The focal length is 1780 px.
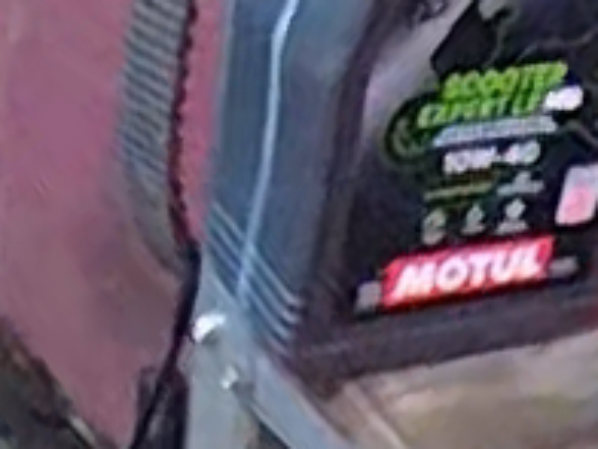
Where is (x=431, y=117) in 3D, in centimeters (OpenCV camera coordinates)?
(3.6, -2.9, 48.8)

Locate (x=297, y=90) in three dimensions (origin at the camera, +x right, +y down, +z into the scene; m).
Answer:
(0.000, -0.037, 0.485)

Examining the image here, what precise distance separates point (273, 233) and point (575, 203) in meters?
0.091

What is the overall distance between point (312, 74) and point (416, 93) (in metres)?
0.028

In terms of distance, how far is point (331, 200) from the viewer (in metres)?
0.489

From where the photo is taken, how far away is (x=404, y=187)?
1.632ft

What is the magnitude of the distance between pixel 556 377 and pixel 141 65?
0.524 ft

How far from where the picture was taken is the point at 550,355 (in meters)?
0.543

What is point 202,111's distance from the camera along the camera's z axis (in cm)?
55.6

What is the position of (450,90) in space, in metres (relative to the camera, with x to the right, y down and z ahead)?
(0.041, -0.037, 0.486)

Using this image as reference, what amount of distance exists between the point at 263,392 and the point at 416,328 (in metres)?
0.085

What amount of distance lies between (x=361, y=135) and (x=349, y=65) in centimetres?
2.1

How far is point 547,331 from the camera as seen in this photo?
1.801 ft

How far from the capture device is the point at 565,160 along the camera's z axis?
1.696 feet

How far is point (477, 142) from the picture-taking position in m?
0.499

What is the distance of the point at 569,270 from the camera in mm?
545

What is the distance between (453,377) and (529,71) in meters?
0.094

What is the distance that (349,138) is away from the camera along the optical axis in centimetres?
47.5
